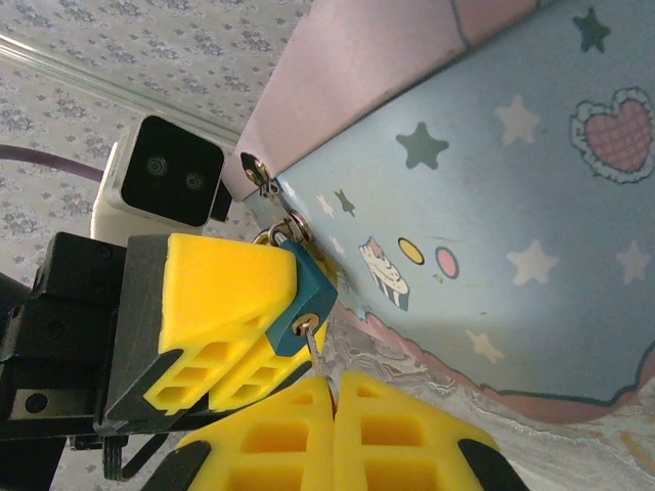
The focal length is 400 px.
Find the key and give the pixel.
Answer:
(316, 360)

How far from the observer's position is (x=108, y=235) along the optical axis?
0.562 feet

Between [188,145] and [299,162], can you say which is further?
[188,145]

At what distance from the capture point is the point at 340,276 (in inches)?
4.72

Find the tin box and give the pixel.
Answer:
[491, 195]

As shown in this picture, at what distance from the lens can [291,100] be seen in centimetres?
7.9

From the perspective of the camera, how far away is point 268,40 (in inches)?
24.53

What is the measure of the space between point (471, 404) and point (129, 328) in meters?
0.161

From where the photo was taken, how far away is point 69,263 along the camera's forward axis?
0.139 meters

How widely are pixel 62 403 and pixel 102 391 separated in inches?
0.53

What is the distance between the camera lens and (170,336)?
10.1cm

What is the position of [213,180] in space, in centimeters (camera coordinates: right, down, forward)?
(-5.5, -3.1, 19.0)

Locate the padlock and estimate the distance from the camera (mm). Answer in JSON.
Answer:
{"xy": [304, 289], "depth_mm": 107}

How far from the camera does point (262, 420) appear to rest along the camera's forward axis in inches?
2.81

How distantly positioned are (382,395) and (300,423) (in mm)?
18

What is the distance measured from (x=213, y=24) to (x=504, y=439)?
65.9cm

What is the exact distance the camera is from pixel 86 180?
2.342ft

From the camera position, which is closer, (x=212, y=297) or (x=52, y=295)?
(x=212, y=297)

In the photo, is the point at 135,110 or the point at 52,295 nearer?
the point at 52,295

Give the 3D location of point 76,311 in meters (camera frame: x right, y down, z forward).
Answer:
(-0.088, 0.023, 0.138)
